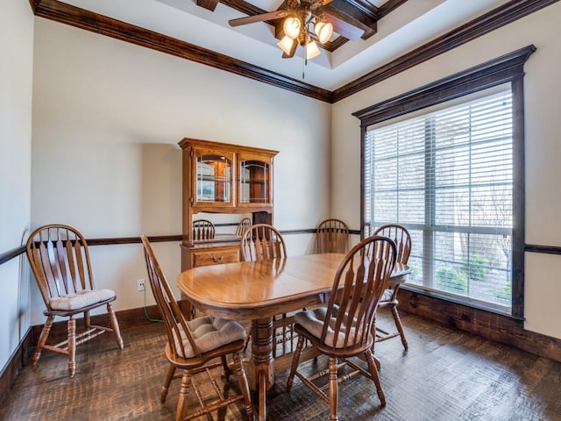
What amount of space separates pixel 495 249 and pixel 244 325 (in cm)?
240

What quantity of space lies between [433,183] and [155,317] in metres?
3.22

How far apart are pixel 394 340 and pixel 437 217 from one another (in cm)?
134

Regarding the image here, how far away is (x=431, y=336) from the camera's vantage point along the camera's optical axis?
2.53 m

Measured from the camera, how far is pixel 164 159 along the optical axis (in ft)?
9.48

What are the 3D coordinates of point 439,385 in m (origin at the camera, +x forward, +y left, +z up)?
(1.81, -1.04, -1.14)

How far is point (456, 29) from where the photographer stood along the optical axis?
2.67 metres

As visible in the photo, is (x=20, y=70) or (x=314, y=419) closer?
(x=314, y=419)

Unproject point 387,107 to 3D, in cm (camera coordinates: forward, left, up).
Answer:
(337, -131, 125)

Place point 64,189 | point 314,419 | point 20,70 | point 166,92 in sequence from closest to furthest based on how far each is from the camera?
point 314,419
point 20,70
point 64,189
point 166,92

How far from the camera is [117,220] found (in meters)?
2.66

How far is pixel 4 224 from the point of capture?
68.2 inches

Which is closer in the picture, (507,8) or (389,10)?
(507,8)

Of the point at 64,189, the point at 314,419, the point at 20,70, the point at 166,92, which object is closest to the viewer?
the point at 314,419

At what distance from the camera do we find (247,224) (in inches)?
132

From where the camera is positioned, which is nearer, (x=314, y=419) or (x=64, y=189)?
(x=314, y=419)

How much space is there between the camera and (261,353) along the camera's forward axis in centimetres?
161

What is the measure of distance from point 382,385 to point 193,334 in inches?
49.8

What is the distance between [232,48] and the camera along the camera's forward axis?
10.0 ft

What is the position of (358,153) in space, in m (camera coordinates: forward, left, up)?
(3.82, -1.07, 0.78)

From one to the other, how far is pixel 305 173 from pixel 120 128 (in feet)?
7.62

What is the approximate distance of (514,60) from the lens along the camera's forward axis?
2.32 meters

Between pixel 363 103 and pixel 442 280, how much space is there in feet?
7.86
